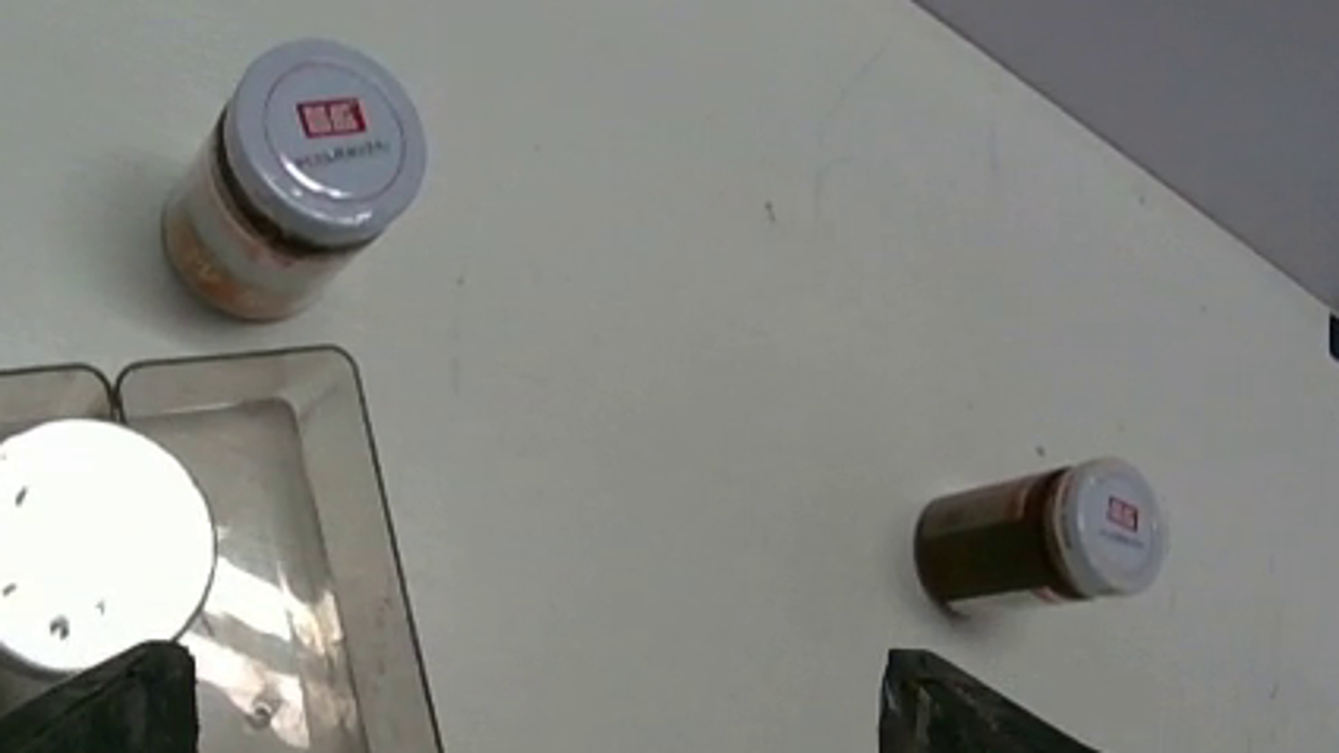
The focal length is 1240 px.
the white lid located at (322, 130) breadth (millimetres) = 60
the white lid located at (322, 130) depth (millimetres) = 374
